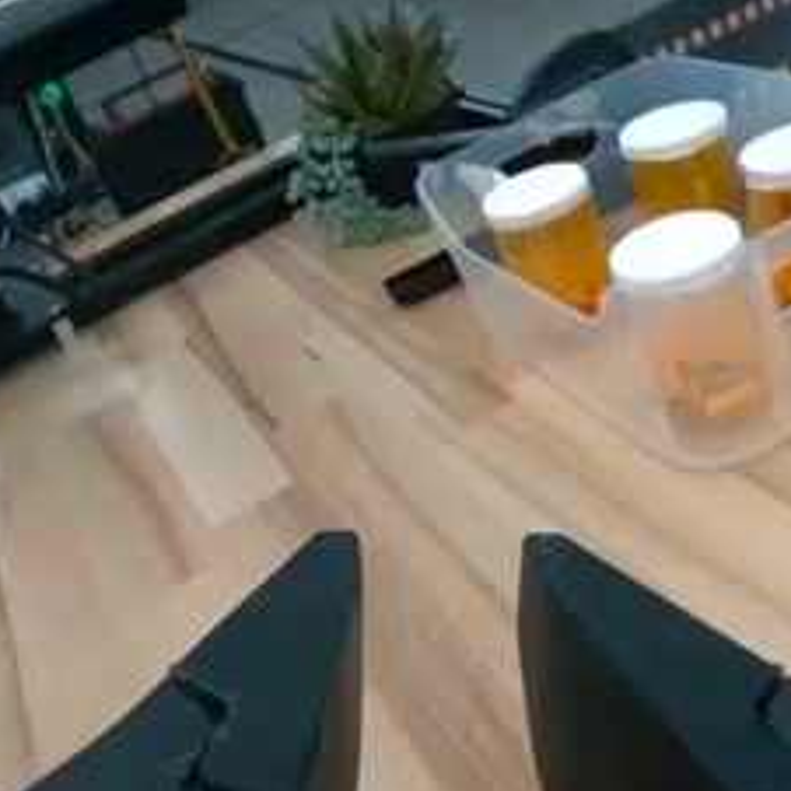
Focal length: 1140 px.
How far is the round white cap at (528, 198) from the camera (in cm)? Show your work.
Actual size ≈ 4.5 cm
Opposite edges: (484, 216), (584, 176)
Size in the image = √((584 - 484)² + (216 - 176)²) = 108 px
Distance from the camera = focal length × actual size / size in the image = 1140 × 4.5 / 108 = 47.5 cm
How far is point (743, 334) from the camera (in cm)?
37.5
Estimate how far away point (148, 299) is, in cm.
75.3
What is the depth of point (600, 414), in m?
0.45
